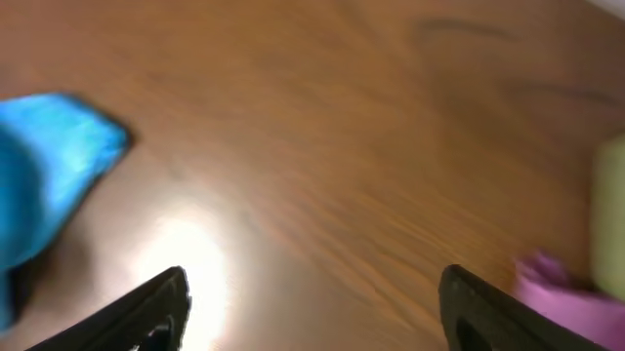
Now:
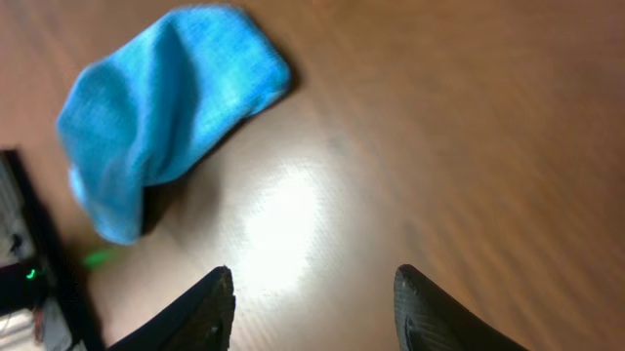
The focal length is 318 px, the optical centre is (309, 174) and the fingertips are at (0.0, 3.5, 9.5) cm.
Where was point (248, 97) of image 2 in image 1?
[93, 160]
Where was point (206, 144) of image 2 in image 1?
[64, 210]
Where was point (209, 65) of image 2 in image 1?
[46, 143]
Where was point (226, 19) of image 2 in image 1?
[54, 103]
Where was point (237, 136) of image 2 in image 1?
[93, 194]
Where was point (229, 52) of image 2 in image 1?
[64, 128]
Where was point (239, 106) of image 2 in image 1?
[87, 169]
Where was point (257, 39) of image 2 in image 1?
[87, 114]
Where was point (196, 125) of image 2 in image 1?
[49, 196]
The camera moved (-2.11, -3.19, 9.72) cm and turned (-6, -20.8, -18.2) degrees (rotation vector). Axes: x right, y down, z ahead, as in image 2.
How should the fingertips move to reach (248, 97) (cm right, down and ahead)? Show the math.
Match in image 1: (93, 160)
Lens distortion: small
Corrected for the turn = (93, 160) rotated by (6, 20.8, 18.2) degrees = (247, 89)
Shift in y = 89 - 97 = -8 px, too small to triangulate
Depth ≈ 25.4 cm
Right of the camera = (x - centre x) · depth / focal length = (248 - 309) · 25.4 / 318 = -4.9 cm
Down from the camera = (y - centre y) · depth / focal length = (97 - 174) · 25.4 / 318 = -6.2 cm
Offset = (right, down, depth) - fingertips = (-4.9, -6.2, 25.4) - (0.0, 3.5, 9.5) = (-4.9, -9.7, 15.9) cm
Would the fingertips close on that exact spot? no
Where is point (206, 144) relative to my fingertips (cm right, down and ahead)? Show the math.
Match in image 1: (64, 210)
Lens distortion: small
Corrected for the turn = (64, 210) rotated by (6, 20.8, 18.2) degrees = (216, 125)
Shift in y = 125 - 144 = -19 px
Pixels from centre = 125 - 174 = -49 px
Depth = (focal length · move down - pixels from centre · move ahead) / shift = (318 · (-3.19) - (-49) · 9.72) / (-19) = (-1014.42 - (-476.28)) / (-19) = -538.14 / (-19) = 28.3 cm
Right of the camera = (x - centre x) · depth / focal length = (206 - 309) · 28.3 / 318 = -9.2 cm
Down from the camera = (y - centre y) · depth / focal length = (144 - 174) · 28.3 / 318 = -2.7 cm
Offset = (right, down, depth) - fingertips = (-9.2, -2.7, 28.3) - (0.0, 3.5, 9.5) = (-9.2, -6.2, 18.8) cm
Would the fingertips close on that exact spot? no
